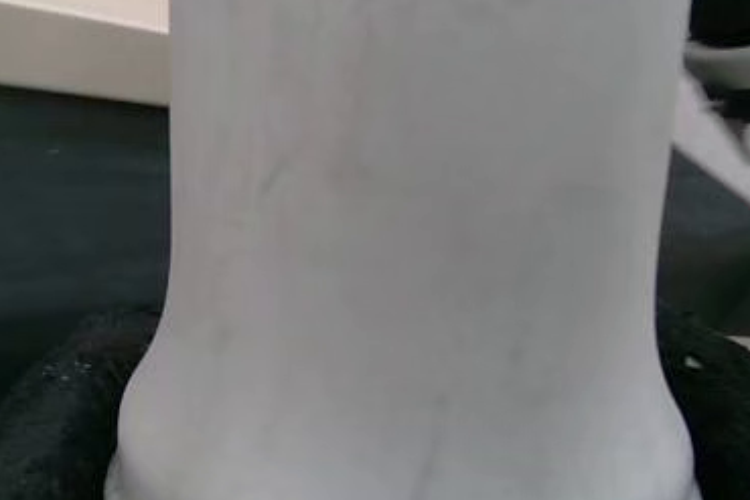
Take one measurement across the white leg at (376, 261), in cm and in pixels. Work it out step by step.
Real span ≈ 3.6 cm
Opposite edges: (172, 257), (653, 268)
Span in the image = √((653 - 172)² + (268 - 257)²) = 481 px
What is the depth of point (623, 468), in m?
0.059
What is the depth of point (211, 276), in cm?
6.0
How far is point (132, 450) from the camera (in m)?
0.064
